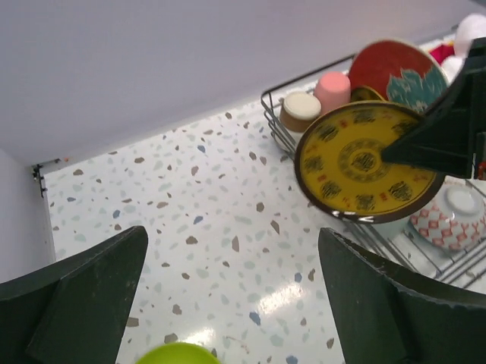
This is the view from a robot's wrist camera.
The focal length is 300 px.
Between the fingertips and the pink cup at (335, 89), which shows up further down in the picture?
the fingertips
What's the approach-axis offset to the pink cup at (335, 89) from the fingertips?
370 millimeters
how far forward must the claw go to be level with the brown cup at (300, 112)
336 millimeters
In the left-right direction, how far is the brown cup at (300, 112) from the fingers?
right by 98 millimeters
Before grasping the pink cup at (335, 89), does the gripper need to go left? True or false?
false
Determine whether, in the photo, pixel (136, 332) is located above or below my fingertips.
below
